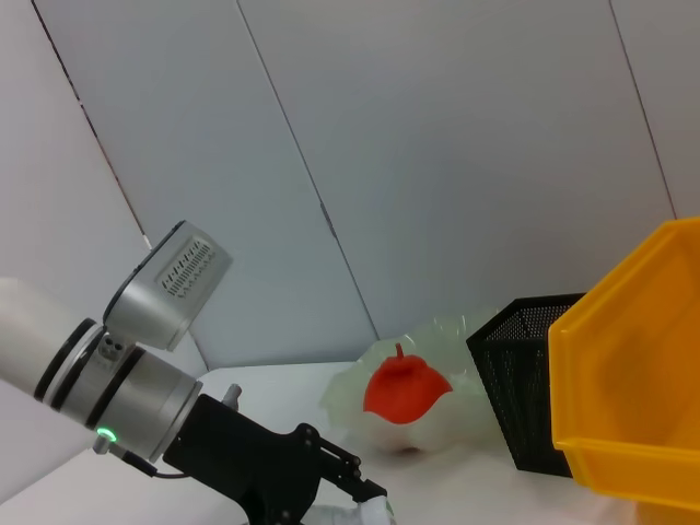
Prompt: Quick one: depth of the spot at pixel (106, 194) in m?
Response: Its depth is about 1.064 meters.

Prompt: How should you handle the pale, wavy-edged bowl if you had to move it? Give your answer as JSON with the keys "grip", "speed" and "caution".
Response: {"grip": "gentle, on the rim", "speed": "slow", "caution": "keep it level so its contents do not fall out"}

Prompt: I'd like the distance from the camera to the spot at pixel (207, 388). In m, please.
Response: The spot at pixel (207, 388) sits about 1.033 meters away.

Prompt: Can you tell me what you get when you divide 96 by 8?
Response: Dividing 96 by 8 gives 12.

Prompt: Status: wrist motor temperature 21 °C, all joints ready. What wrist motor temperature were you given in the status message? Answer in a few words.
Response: 21 °C

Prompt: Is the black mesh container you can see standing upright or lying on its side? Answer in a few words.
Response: Standing upright

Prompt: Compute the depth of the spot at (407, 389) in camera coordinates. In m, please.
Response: 0.586 meters, roughly.

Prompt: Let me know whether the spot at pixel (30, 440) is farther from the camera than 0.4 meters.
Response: Yep.

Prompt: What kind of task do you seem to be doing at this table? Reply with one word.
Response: Pick-and-place

